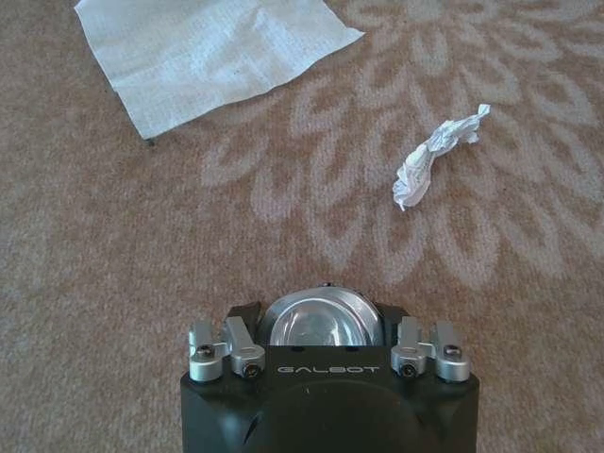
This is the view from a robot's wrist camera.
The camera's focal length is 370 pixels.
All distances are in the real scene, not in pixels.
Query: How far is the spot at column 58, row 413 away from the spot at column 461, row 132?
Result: About 30.3 cm.
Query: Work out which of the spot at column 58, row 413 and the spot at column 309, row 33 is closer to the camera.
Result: The spot at column 58, row 413.
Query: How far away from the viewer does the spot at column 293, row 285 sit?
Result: About 23.6 cm.
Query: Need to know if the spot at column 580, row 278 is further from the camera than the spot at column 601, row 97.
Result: No.
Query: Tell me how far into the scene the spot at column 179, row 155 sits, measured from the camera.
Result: About 26.9 cm.
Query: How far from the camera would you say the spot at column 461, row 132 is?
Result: About 24.3 cm.
